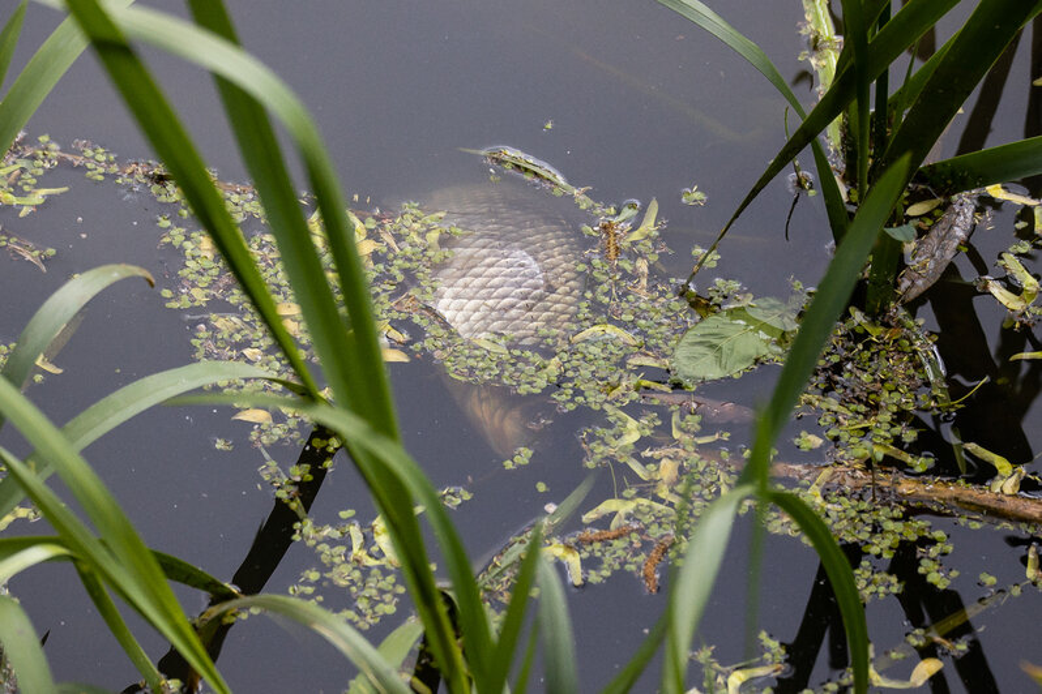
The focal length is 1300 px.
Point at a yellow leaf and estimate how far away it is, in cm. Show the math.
Location: (606, 331)
Opposite edges: (572, 335), (639, 341)
Apparent span = sqrt((639 - 572)^2 + (341 - 335)^2) = 67 px
Real span: about 5.7 cm
Distance from the camera = focal length * real span / apparent span = 1300 * 5.7 / 67 = 110.6 cm
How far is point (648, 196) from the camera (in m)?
1.183
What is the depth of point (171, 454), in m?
1.011
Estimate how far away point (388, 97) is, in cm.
124.5
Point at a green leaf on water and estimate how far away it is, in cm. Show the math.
Location: (733, 341)
Opposite edges: (673, 369), (794, 311)
Apparent span = sqrt((794 - 673)^2 + (369 - 311)^2) = 134 px
Real span: about 11.2 cm
Distance from the camera = focal length * real span / apparent span = 1300 * 11.2 / 134 = 108.7 cm
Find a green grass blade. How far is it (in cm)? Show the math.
Location: (823, 315)
Opposite edges: (744, 479), (904, 158)
Apparent span = sqrt((904 - 744)^2 + (479 - 158)^2) = 359 px
Real span: about 18.7 cm
Distance from the camera = focal length * real span / apparent span = 1300 * 18.7 / 359 = 67.7 cm
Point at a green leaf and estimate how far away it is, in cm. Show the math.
Location: (697, 583)
Opposite edges: (663, 690), (731, 489)
Apparent span = sqrt((731 - 663)^2 + (690 - 489)^2) = 212 px
Real span: about 11.0 cm
Distance from the camera = focal length * real span / apparent span = 1300 * 11.0 / 212 = 67.5 cm
